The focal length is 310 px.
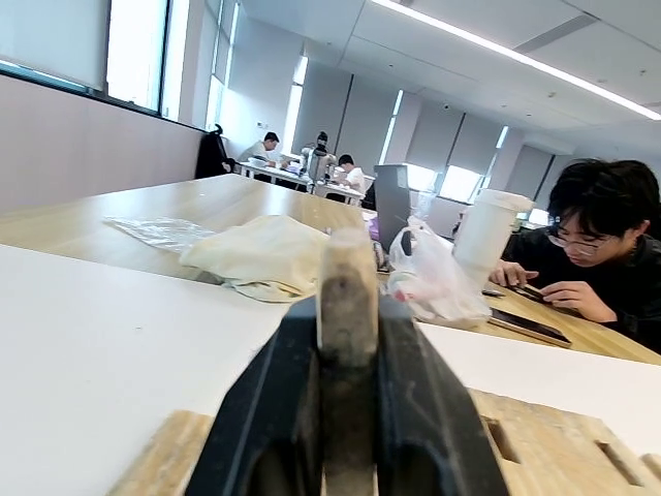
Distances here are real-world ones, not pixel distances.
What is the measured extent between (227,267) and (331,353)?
323mm

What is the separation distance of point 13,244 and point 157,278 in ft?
0.51

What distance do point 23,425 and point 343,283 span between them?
0.672 ft

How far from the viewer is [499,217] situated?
59.1cm

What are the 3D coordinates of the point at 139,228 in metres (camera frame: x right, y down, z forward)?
(-0.290, -0.062, 0.456)

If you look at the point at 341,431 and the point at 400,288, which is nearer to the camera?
the point at 341,431

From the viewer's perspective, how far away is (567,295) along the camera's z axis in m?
0.72

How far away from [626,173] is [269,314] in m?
0.82

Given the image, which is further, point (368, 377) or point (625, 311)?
point (625, 311)

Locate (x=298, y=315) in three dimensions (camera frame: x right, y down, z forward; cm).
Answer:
(-1.0, 1.1, 7.5)

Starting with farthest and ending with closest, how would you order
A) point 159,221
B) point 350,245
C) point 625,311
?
point 625,311
point 159,221
point 350,245

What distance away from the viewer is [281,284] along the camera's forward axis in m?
0.36

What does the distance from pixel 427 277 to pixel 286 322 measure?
16.96 inches

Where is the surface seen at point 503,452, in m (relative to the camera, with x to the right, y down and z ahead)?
(0.099, 0.109, 0.190)

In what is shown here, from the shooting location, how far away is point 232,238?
14.97 inches

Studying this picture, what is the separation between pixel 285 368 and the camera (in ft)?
0.20

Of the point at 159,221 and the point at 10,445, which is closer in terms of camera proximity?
the point at 10,445

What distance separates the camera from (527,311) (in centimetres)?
62.4

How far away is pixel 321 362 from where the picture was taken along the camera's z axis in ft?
0.21

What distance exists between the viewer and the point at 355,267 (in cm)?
6.0

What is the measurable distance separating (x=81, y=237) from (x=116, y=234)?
40 millimetres

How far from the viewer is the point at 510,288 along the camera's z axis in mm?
772

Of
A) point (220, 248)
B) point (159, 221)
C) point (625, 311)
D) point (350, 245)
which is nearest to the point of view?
point (350, 245)
